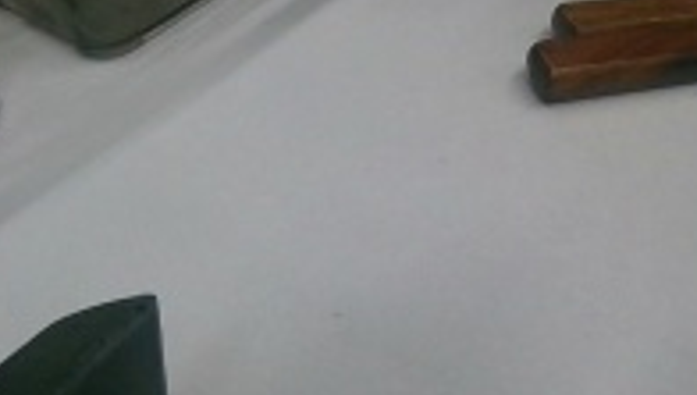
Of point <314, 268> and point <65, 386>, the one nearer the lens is point <65, 386>.
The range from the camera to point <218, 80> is 213 millimetres.
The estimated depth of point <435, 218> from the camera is 174 millimetres.
